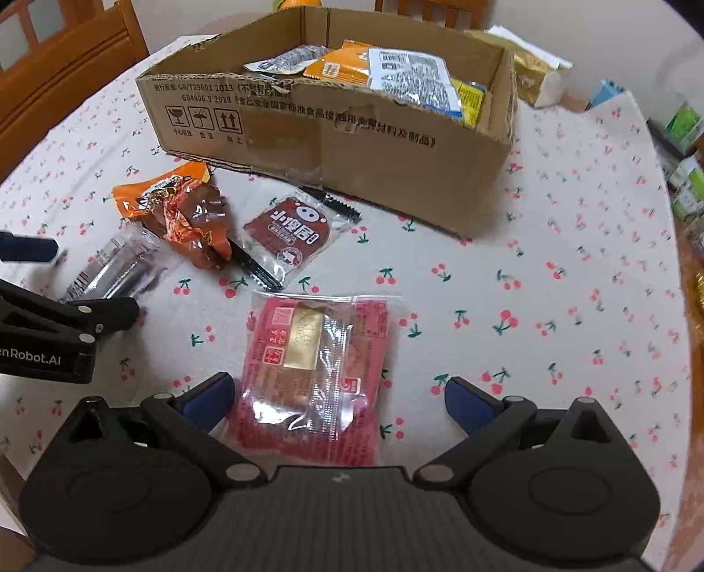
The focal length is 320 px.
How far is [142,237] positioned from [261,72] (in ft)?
0.62

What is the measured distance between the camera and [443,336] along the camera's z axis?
0.17 m

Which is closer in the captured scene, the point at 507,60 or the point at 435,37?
the point at 507,60

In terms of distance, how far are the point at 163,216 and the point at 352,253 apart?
0.11m

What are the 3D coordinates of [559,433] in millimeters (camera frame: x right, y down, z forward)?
(54, 33, 63)

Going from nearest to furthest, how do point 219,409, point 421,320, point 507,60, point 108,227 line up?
point 219,409 → point 421,320 → point 108,227 → point 507,60

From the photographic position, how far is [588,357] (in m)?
0.16

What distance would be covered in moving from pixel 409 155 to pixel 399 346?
0.10 metres

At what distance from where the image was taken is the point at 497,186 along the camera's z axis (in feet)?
0.72

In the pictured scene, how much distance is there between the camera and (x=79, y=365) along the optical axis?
9.0 cm

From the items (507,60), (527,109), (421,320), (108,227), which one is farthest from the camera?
(527,109)

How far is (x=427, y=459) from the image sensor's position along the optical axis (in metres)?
0.14

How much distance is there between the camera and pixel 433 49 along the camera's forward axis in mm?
273

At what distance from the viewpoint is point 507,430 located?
0.07 meters

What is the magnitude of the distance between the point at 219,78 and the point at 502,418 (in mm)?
209

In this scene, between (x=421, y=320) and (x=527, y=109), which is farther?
(x=527, y=109)

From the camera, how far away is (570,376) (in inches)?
6.10

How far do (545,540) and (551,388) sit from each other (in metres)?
0.15

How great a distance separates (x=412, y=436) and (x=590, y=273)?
178 millimetres

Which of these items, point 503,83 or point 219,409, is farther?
point 503,83

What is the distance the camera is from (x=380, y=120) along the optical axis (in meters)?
0.14

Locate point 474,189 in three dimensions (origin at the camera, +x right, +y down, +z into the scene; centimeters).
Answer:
(7.1, -5.9, 15.7)

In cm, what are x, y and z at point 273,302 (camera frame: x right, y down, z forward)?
(-3.2, 0.0, 15.2)
